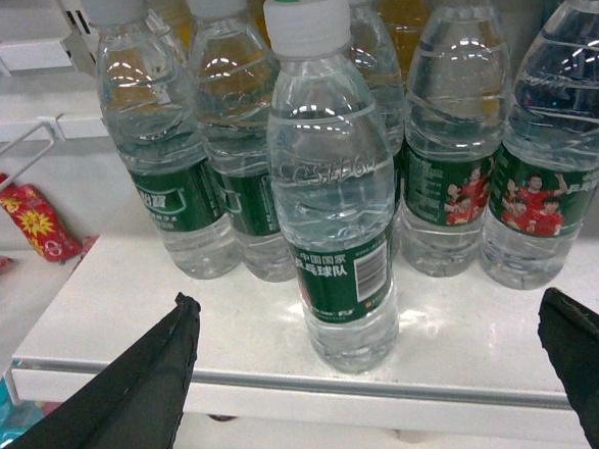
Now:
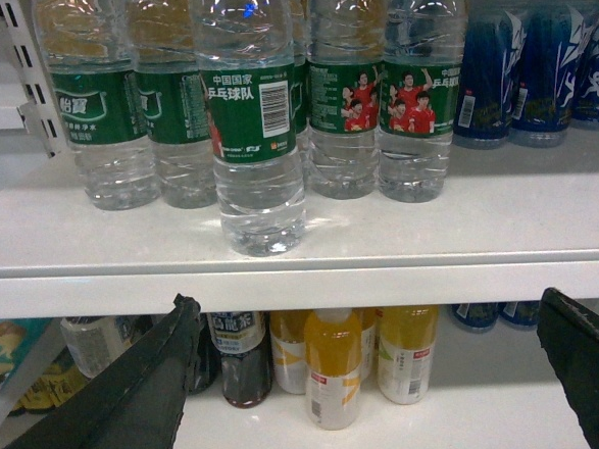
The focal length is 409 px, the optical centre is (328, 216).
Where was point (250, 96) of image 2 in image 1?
[343, 272]
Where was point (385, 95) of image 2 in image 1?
[500, 183]
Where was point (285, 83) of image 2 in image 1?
[383, 245]
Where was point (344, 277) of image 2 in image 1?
[438, 408]
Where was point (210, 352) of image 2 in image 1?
hidden
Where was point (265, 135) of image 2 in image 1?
[360, 299]
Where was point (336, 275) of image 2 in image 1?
[429, 406]
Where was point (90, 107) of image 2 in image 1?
[169, 203]
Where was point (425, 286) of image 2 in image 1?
[528, 424]
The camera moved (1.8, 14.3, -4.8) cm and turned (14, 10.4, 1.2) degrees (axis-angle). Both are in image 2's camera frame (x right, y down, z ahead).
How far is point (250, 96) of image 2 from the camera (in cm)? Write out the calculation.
Match in image 1: (343, 272)
Lens distortion: small
Corrected for the turn = (343, 272) rotated by (-14, -10.4, -1.2) degrees = (269, 381)
Parallax in y = 381 - 96 = 285 px
Pixels from centre = 381 - 216 = 165 px
Depth = (focal length · move down - pixels from centre · move ahead) / parallax = (409 · 14.3 - 165 · (-4.8)) / 285 = (5848.7 - (-792)) / 285 = 6640.7 / 285 = 23.3 cm
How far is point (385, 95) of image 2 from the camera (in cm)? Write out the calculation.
Match in image 1: (500, 183)
Lens distortion: small
Corrected for the turn = (500, 183) rotated by (-14, -10.4, -1.2) degrees = (419, 280)
Parallax in y = 280 - 95 = 185 px
Pixels from centre = 280 - 216 = 64 px
Depth = (focal length · move down - pixels from centre · move ahead) / parallax = (409 · 14.3 - 64 · (-4.8)) / 185 = (5848.7 - (-307.2)) / 185 = 6155.9 / 185 = 33.3 cm
